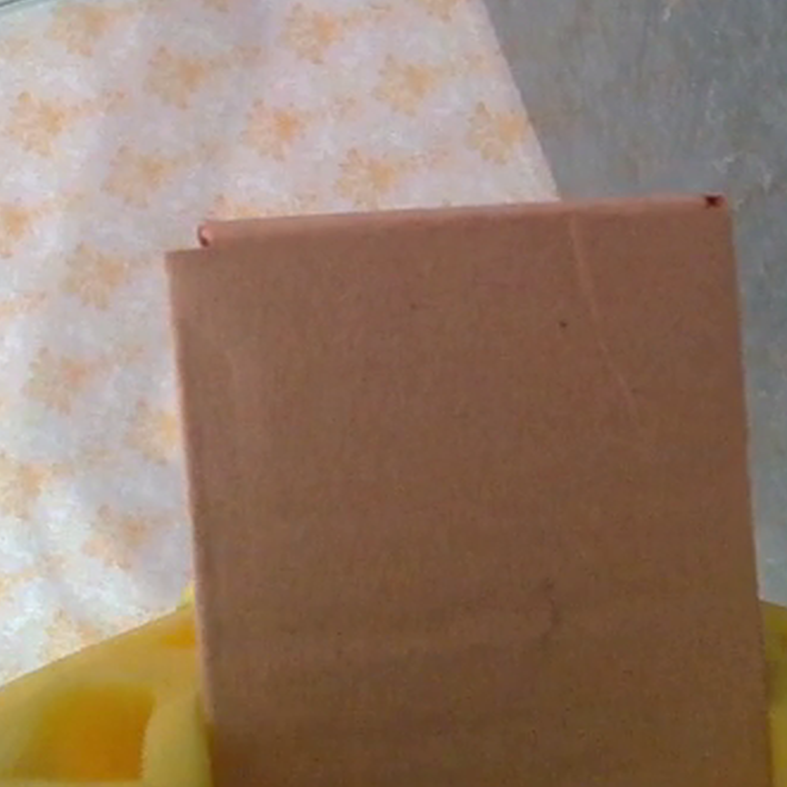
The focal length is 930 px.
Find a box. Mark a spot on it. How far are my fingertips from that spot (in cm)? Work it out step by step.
Where the fingertips would meet: pixel (512, 634), depth: about 9.3 cm
Box: pixel (474, 486), depth: about 6.5 cm
Forward = object depth - fingertip depth = 6.5 - 9.3 = -2.8 cm
Right of the fingertips: about -0.3 cm
Down from the fingertips: about -2.1 cm
Straight-line distance = sqrt(forward^2 + right^2 + down^2) = sqrt((-2.8)^2 + (-0.3)^2 + (-2.1)^2) = 3.5 cm
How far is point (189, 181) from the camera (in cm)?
81.6
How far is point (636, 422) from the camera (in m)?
0.065
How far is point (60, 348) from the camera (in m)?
0.792
